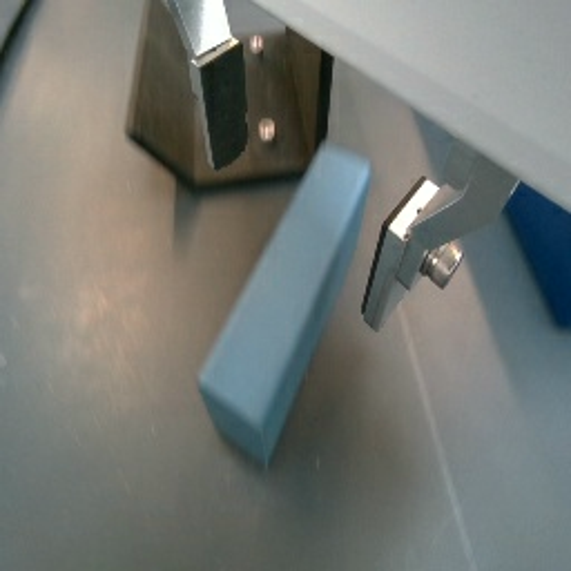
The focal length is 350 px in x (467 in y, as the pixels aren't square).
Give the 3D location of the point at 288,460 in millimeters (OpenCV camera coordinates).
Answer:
(4, 53, 141)

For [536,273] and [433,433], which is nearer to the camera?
[433,433]

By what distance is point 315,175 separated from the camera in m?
0.153

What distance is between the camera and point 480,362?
0.158 metres

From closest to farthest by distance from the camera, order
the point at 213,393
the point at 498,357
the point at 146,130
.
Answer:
1. the point at 213,393
2. the point at 498,357
3. the point at 146,130

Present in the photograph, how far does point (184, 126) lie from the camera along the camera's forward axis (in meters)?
0.212

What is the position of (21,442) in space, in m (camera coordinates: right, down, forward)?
(-0.108, 0.050, 0.145)

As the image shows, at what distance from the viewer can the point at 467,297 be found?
17.3 cm

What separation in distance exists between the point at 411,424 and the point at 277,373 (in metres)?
0.068

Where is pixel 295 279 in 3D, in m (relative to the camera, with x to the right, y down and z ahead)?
(0.006, -0.002, 0.130)

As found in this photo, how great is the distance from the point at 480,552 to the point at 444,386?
0.048 meters

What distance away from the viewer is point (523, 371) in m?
0.155

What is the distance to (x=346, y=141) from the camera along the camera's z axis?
0.224 meters

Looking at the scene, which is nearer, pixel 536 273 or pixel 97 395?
pixel 97 395

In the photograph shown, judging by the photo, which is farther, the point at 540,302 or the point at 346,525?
the point at 540,302

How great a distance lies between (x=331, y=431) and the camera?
0.146m

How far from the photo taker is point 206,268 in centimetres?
18.2

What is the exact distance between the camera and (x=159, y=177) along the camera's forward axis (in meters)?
0.212

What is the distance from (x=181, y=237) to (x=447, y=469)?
15.2 centimetres

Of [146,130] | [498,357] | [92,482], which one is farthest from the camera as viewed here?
[146,130]

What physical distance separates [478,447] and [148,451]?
0.136 metres

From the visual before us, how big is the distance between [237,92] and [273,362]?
0.099m

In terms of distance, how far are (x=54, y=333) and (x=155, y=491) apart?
80mm
